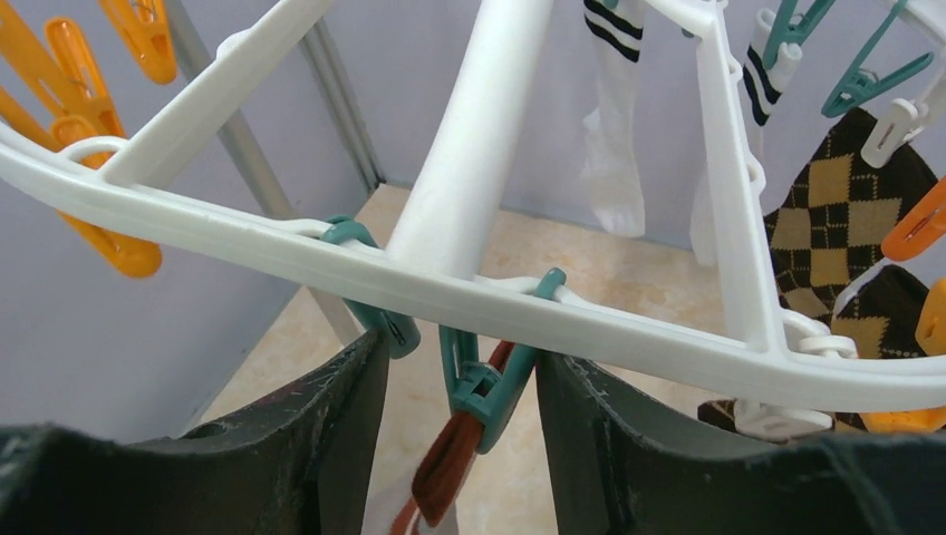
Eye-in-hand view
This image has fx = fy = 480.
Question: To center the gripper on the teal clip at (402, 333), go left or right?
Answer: Left.

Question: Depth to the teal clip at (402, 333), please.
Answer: 13.7 centimetres.

